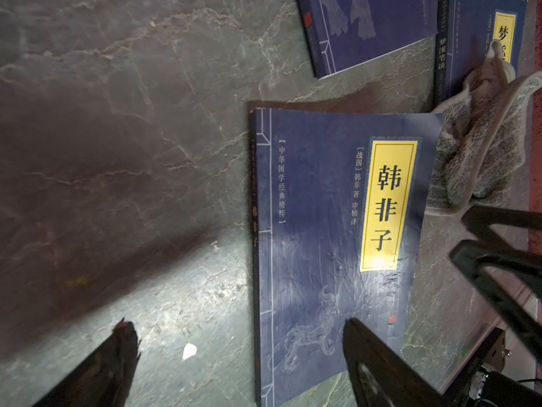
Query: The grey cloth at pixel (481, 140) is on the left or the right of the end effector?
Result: Right
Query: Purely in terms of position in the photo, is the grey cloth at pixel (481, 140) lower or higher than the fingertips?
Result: Higher
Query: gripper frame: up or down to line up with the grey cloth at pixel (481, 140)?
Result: Up
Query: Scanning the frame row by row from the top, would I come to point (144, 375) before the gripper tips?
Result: No
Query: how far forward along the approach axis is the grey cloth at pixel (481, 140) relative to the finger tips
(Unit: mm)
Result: About 155 mm
